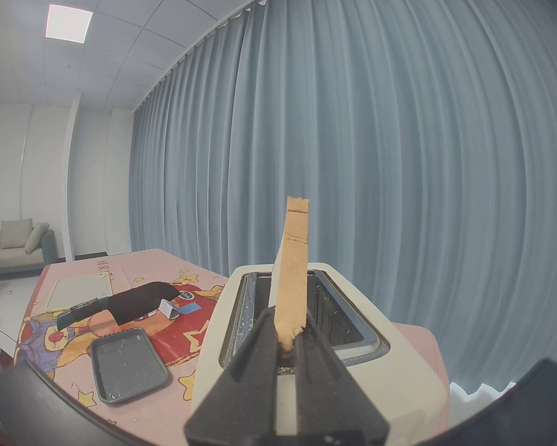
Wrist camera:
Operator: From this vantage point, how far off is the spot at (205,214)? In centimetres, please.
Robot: Roughly 148.4 centimetres.
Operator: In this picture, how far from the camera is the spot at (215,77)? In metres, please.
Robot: Roughly 1.310 metres.
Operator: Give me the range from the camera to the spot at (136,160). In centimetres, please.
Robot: Roughly 259.4 centimetres.
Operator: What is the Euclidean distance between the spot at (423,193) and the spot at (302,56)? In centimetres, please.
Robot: Roughly 102.7 centimetres.
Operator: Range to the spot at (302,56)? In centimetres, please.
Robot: Roughly 87.9 centimetres.
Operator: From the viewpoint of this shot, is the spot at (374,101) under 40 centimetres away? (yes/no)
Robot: No.
